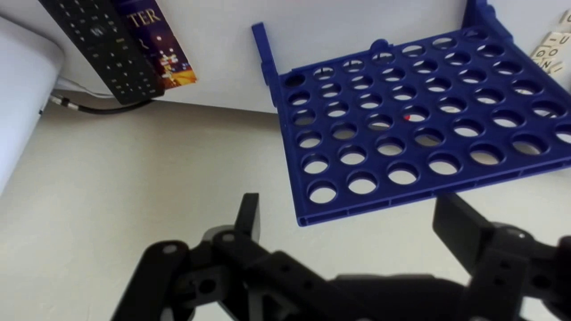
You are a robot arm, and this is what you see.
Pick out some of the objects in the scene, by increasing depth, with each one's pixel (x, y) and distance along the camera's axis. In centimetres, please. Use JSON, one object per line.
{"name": "blue connect four grid", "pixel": [385, 125], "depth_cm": 28.7}
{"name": "black remote control", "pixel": [95, 27], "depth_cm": 31.4}
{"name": "purple book", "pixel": [145, 21], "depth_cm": 34.2}
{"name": "black cable", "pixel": [64, 101], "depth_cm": 40.2}

